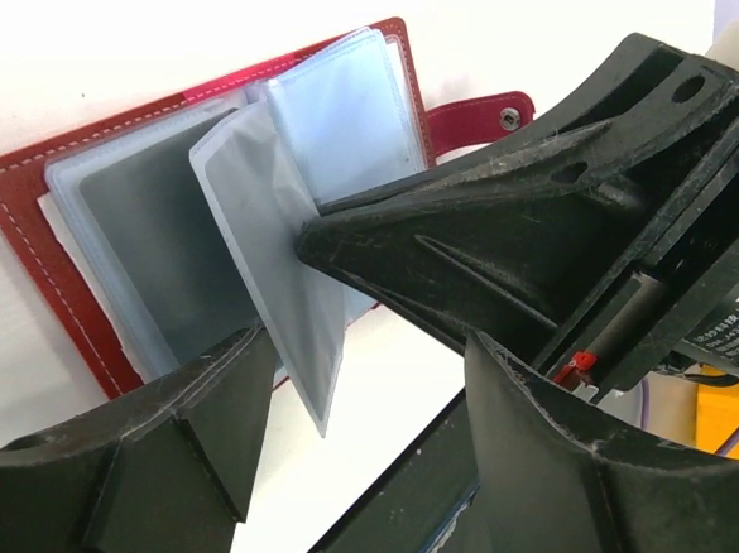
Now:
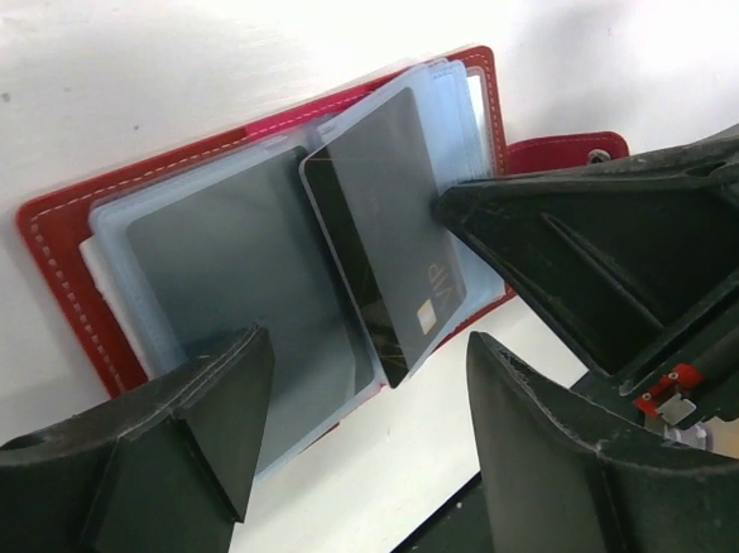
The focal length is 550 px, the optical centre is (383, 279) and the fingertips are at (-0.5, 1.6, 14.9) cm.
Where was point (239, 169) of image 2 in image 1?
[181, 128]
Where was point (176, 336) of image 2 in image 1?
[139, 295]
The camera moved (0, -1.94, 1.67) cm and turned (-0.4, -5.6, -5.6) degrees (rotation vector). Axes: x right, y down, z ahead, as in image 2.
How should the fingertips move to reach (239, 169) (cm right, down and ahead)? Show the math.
Match in image 1: (181, 128)
Lens distortion: small
Corrected for the turn = (181, 128) rotated by (0.4, 5.6, 5.6) degrees = (255, 112)
Parallax in y = 112 - 169 = -57 px
Pixels from centre = 112 - 279 = -167 px
Depth = (focal length * move down - pixels from centre * move ahead) / parallax = (550 * (-1.94) - (-167) * 1.67) / (-57) = (-1067 - (-278.89)) / (-57) = -788.11 / (-57) = 13.8 cm
Right of the camera = (x - centre x) * depth / focal length = (239 - 383) * 13.8 / 550 = -3.6 cm
Down from the camera = (y - centre y) * depth / focal length = (169 - 279) * 13.8 / 550 = -2.8 cm
Offset = (right, down, depth) - fingertips = (-3.6, -2.8, 13.8) - (-0.5, 1.6, 14.9) = (-3.1, -4.4, -1.1) cm
Between the fingers? no
